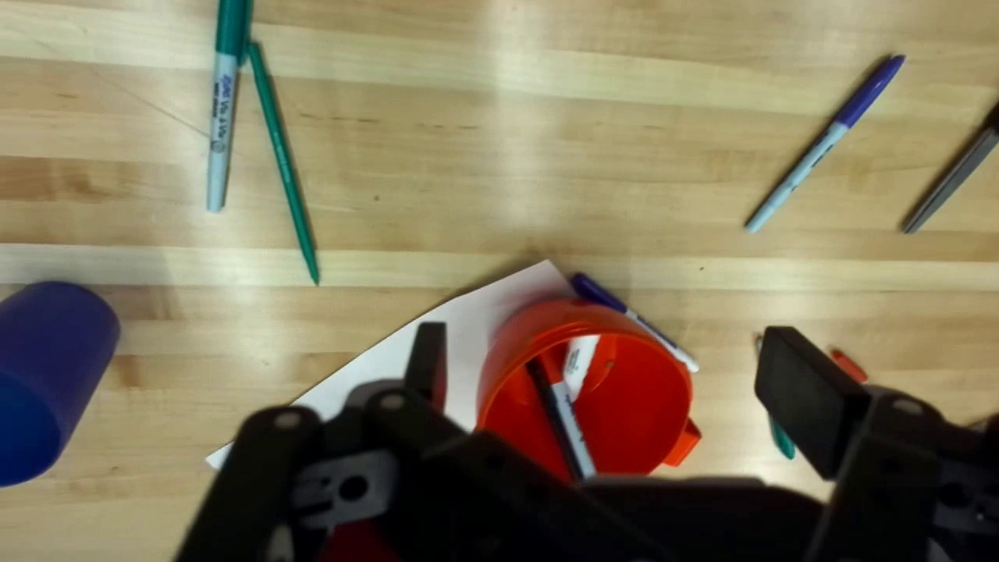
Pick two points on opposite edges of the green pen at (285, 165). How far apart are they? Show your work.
Actual size ≈ 14.4 cm
Edge pixels: (251, 42), (318, 284)
Apparent size = √((318 - 251)² + (284 - 42)²) = 251 px
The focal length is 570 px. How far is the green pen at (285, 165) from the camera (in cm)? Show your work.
Depth = focal length × actual size / apparent size = 570 × 14.4 / 251 = 32.7 cm
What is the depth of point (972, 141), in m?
0.406
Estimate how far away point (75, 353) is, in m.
0.308
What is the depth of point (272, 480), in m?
0.089
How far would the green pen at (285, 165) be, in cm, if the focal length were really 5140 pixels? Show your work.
Depth = focal length × actual size / apparent size = 5140 × 14.4 / 251 = 294.9 cm
